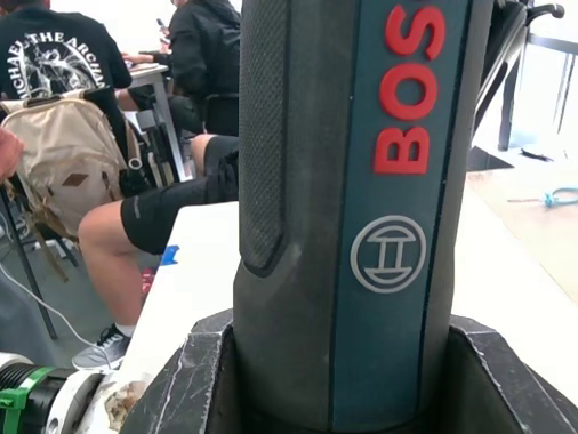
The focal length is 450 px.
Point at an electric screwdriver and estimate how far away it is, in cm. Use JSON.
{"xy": [361, 88], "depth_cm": 5.8}
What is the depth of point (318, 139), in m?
0.060
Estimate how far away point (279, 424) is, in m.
0.075
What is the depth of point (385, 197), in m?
0.061
